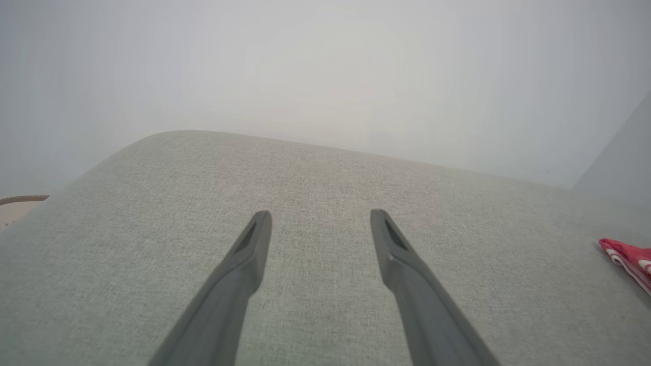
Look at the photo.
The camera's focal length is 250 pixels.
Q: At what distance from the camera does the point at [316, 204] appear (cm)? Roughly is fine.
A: 27 cm
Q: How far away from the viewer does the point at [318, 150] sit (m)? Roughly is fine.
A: 0.40 m
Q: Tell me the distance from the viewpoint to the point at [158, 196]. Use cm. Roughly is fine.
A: 26 cm
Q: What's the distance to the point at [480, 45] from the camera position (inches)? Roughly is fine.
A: 19 in
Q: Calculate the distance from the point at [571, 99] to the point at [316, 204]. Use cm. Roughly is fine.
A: 65 cm
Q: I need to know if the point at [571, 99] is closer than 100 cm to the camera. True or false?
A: true
